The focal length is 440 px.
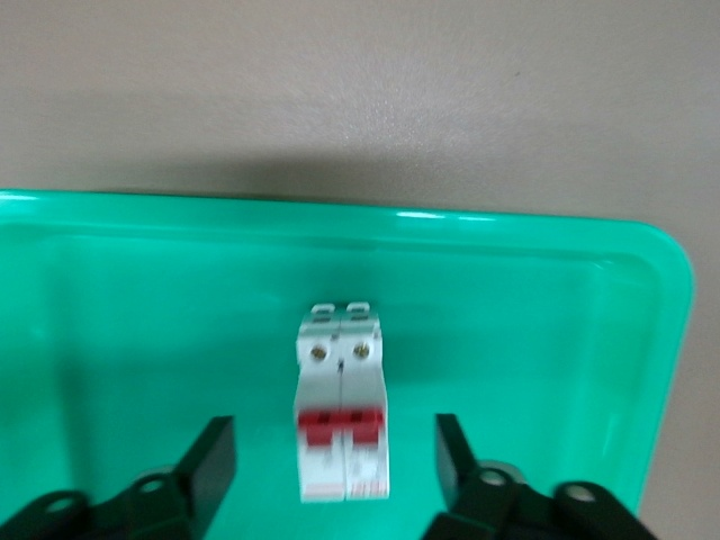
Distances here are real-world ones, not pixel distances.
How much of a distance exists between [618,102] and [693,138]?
0.04m

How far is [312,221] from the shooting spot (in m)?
0.18

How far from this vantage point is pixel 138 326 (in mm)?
220

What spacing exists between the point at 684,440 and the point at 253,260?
264 millimetres

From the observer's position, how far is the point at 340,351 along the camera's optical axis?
18.0 cm

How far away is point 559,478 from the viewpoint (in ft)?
0.82

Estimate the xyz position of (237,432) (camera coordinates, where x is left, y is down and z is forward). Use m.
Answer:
(0.068, 0.088, 0.238)

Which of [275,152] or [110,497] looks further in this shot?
[110,497]

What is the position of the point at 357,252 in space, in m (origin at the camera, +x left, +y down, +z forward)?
(0.003, -0.009, 0.214)

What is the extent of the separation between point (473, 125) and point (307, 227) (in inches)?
3.58

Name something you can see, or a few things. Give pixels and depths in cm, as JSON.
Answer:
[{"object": "white-grey block circuit breaker", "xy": [343, 402], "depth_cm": 16.4}, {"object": "green plastic tray", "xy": [564, 327], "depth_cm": 22.8}]

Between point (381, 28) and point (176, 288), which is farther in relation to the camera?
point (176, 288)

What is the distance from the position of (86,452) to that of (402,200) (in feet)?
0.72

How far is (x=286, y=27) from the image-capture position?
18.8 centimetres

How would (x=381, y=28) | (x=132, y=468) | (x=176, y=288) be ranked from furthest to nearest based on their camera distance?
1. (x=132, y=468)
2. (x=176, y=288)
3. (x=381, y=28)

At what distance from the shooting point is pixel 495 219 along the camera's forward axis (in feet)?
0.61

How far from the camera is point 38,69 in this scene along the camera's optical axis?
18.9 cm

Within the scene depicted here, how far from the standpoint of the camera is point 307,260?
21.4 cm
